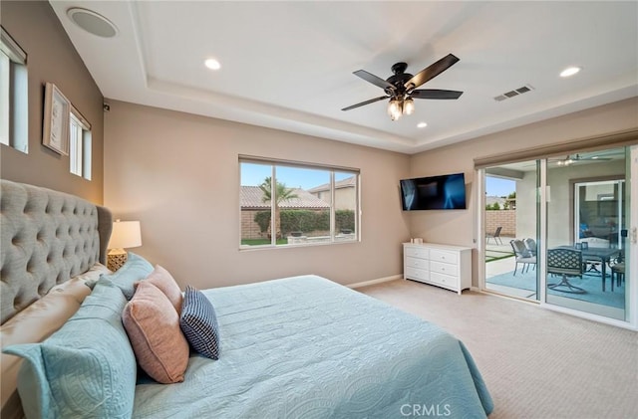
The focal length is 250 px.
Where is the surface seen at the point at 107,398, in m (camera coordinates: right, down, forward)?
(-0.66, 0.59, 0.79)

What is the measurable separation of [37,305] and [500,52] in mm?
3523

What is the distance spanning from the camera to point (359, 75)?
6.91 ft

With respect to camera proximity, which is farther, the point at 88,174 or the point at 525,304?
the point at 525,304

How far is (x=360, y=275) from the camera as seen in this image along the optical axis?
15.4ft

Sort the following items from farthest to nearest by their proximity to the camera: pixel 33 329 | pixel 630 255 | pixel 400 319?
1. pixel 630 255
2. pixel 400 319
3. pixel 33 329

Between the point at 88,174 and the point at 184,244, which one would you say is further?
the point at 184,244

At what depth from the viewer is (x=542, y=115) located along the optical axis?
3.38 meters

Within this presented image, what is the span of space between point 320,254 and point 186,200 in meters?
2.17

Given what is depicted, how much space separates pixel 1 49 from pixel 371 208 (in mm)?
4489

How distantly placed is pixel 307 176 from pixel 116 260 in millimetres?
2738

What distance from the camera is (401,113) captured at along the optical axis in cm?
246

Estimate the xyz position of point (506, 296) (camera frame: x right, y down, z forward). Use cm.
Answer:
(294, 136, 399)

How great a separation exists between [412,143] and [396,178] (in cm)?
76

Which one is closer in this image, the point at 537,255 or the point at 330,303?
the point at 330,303

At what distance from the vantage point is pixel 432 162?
16.6 ft

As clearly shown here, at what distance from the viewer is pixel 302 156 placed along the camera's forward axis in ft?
13.4

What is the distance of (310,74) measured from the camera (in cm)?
259

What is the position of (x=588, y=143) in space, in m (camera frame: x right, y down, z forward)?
(3.38, -0.82, 3.19)

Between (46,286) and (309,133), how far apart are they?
3.44 metres

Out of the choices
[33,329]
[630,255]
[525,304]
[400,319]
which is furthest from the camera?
[525,304]

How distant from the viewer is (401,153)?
5.33 metres

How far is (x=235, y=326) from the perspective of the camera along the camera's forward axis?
167 centimetres
